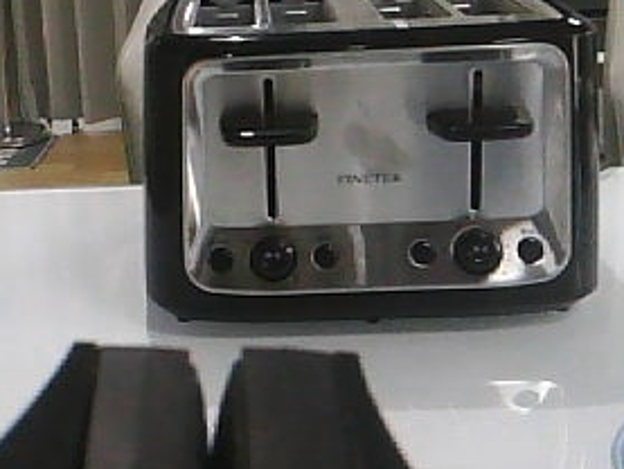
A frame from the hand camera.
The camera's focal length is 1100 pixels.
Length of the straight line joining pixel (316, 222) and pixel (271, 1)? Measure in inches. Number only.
8.0
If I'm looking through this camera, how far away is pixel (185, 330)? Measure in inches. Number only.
25.7
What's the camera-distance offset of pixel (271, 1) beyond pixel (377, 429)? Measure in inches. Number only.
25.8
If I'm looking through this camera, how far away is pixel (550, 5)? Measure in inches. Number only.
26.8
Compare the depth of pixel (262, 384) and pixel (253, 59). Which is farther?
pixel (253, 59)
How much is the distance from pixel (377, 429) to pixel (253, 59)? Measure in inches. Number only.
20.1
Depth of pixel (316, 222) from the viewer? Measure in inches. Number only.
24.9
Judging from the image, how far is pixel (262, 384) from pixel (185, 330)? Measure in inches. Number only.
21.7
